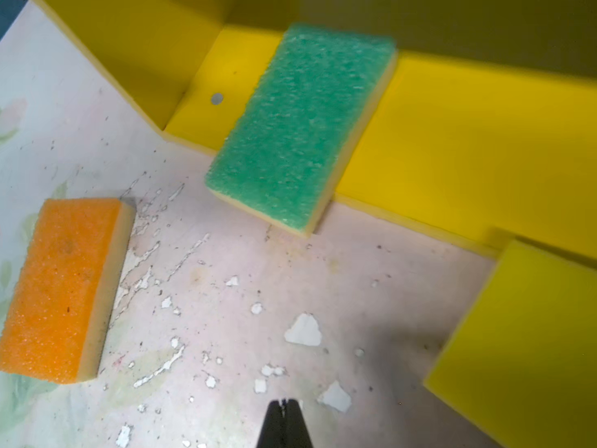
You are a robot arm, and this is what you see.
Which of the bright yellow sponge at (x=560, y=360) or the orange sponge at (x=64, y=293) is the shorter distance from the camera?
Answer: the bright yellow sponge
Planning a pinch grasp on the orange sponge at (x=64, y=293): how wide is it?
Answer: about 72 mm
